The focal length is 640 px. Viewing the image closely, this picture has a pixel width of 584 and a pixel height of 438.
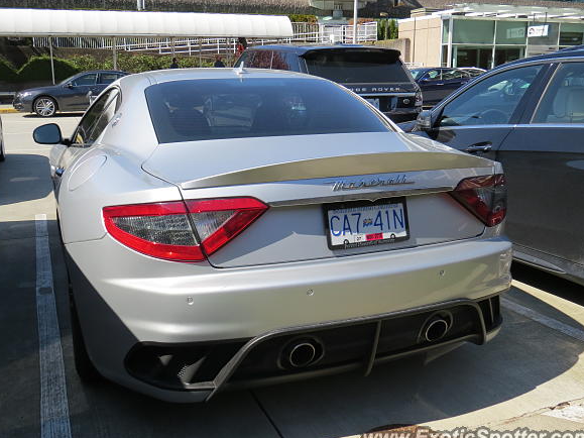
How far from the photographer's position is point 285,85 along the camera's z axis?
3.74 metres

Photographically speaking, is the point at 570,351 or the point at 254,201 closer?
the point at 254,201

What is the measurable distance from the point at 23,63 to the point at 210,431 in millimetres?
31474

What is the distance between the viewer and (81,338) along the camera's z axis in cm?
298

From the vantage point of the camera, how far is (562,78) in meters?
4.37

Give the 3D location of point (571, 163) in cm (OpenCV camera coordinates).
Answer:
(173, -34, 401)

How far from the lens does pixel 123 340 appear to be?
254 cm

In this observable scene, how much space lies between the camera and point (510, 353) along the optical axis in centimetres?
356

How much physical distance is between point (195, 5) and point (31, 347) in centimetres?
3993

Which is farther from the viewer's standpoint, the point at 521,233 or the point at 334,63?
the point at 334,63

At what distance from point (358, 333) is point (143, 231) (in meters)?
0.96

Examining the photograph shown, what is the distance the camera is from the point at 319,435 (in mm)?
2783

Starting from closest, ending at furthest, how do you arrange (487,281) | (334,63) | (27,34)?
(487,281) < (334,63) < (27,34)

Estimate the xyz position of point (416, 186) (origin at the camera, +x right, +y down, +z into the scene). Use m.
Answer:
(0.52, -0.14, 2.69)

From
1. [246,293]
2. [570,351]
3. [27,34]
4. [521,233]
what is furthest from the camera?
[27,34]

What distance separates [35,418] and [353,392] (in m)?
1.49

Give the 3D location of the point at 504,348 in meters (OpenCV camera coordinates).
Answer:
(1.19, 0.73, 3.62)

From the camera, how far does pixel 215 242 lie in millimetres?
2419

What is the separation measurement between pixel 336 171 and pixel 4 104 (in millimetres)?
25746

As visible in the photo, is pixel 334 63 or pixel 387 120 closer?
pixel 387 120

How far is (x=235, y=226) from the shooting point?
2427 mm

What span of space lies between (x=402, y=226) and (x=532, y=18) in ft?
117

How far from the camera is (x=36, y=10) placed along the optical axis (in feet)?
96.3
